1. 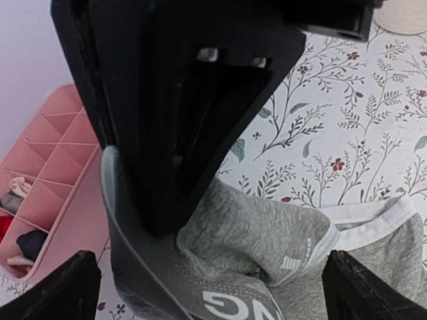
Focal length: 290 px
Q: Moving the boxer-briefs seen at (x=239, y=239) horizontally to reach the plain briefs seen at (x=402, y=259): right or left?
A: right
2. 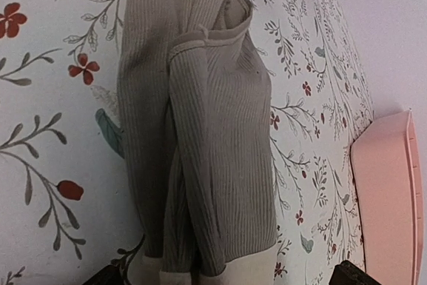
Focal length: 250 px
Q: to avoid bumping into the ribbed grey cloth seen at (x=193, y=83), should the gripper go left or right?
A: right
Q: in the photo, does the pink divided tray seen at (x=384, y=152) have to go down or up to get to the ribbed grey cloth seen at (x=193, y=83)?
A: up
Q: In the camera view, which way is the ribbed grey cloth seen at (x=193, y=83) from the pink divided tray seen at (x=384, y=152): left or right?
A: left
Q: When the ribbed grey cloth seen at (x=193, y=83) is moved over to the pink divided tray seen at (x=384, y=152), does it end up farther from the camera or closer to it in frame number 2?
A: farther
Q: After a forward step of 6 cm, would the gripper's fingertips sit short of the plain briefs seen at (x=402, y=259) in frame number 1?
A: no
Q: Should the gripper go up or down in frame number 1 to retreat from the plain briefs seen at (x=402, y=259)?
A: up
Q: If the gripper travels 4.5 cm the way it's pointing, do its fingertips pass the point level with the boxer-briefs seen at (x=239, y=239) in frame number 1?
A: yes
